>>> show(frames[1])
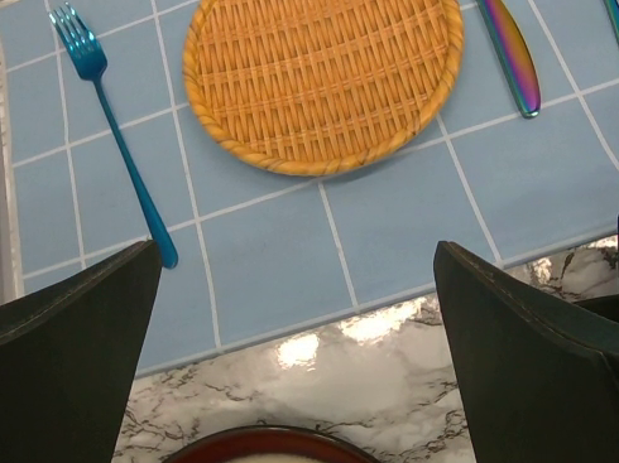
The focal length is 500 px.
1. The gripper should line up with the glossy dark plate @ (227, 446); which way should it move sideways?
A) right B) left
B)
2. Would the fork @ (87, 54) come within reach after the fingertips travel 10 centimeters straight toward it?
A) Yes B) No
B)
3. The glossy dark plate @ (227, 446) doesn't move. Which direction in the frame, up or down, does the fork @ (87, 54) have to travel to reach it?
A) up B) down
B)
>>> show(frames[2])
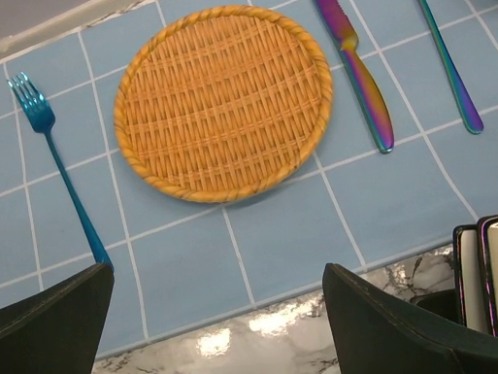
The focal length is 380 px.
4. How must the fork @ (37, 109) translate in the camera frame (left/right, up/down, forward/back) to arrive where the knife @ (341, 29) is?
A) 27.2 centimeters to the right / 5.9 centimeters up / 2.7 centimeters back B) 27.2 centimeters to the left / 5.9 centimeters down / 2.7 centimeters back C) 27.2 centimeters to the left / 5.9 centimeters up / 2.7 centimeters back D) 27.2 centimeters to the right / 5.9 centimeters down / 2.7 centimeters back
A)
